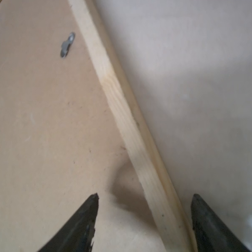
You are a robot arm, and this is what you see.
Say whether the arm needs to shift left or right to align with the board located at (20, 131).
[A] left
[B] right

A

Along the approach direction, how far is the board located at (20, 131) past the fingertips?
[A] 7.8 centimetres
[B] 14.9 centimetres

A

